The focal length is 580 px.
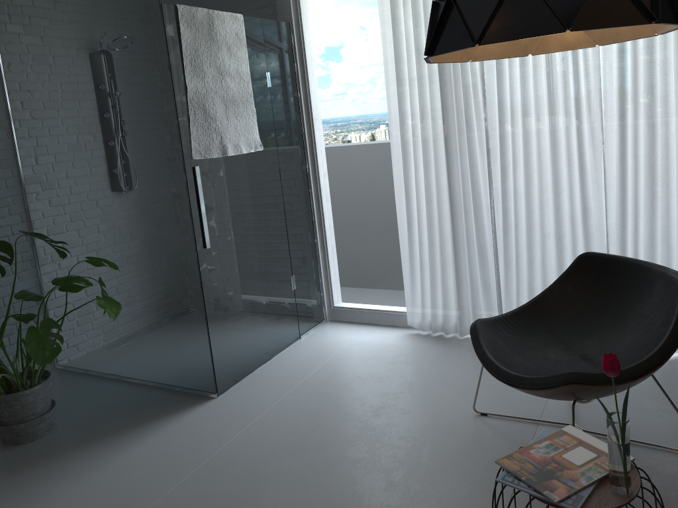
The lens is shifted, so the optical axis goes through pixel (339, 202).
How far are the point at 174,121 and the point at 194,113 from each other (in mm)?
130

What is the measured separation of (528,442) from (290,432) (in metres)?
1.07

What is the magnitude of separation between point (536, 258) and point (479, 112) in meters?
0.91

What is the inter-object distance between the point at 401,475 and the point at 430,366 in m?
1.01

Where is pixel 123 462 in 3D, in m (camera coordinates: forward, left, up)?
(2.67, 0.98, -1.19)

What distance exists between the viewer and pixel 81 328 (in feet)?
12.1

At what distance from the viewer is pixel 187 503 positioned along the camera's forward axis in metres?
2.33

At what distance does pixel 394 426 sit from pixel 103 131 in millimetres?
2207

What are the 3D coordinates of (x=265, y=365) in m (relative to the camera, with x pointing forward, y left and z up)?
(3.57, 0.45, -1.00)

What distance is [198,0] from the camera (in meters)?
4.35

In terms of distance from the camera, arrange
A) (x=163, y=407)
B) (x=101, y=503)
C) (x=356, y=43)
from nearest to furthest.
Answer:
(x=101, y=503)
(x=163, y=407)
(x=356, y=43)

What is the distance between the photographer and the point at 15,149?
3.68 metres

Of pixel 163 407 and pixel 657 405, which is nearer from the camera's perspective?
pixel 657 405

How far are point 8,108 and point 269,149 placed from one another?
1640 millimetres

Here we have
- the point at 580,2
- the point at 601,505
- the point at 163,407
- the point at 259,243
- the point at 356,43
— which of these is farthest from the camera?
the point at 356,43

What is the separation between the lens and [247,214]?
3467mm

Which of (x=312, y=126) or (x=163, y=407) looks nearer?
(x=163, y=407)

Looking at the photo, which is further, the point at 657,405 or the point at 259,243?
the point at 259,243

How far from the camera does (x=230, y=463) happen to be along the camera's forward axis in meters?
2.57

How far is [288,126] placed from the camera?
152 inches

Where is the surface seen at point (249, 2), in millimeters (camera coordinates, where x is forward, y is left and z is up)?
(4146, 636, 1411)

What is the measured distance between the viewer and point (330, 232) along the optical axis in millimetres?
4162

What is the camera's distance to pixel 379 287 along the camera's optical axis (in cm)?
405
